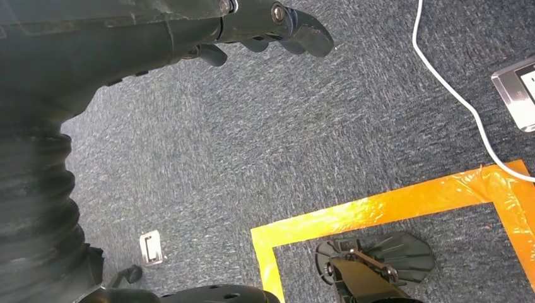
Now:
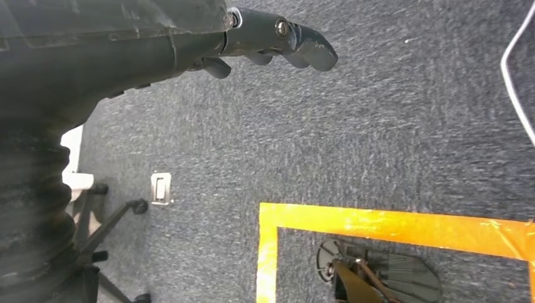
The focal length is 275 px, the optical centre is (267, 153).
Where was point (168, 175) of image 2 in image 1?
[155, 232]
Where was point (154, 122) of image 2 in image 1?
[131, 185]
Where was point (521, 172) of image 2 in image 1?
[459, 127]
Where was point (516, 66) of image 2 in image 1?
[425, 44]
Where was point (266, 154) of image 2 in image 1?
[244, 182]
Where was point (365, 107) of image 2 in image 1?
[319, 112]
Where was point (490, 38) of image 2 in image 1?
[399, 28]
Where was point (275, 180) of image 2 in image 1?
[259, 203]
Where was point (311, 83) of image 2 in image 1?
[267, 105]
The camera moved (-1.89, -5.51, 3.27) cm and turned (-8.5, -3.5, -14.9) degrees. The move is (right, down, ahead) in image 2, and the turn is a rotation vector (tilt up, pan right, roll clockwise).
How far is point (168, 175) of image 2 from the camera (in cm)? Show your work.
Same point in image 1: (155, 232)
Lens distortion: small
Without the rotation = (155, 232) rotated by (8.5, 3.5, 14.9) degrees = (166, 161)
Disparity in y = 161 - 175 = -14 px
Pixels from centre = 161 - 153 = 8 px
Depth = (focal length × move down - pixels from centre × move ahead) / disparity = (275 × (-5.51) - 8 × 3.27) / (-14) = (-1515.25 - 26.16) / (-14) = -1541.41 / (-14) = 110.1 cm
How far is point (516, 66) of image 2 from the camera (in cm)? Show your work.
Same point in image 1: (425, 44)
Lens distortion: small
Without the rotation = (425, 44) rotated by (8.5, 3.5, 14.9) degrees = (490, 41)
Disparity in x = 490 - 516 = -26 px
Pixels from centre = 490 - 267 = 223 px
Depth = (focal length × move right - pixels from centre × move ahead) / disparity = (275 × (-1.89) - 223 × 3.27) / (-26) = (-519.75 - 729.21) / (-26) = -1248.96 / (-26) = 48.0 cm
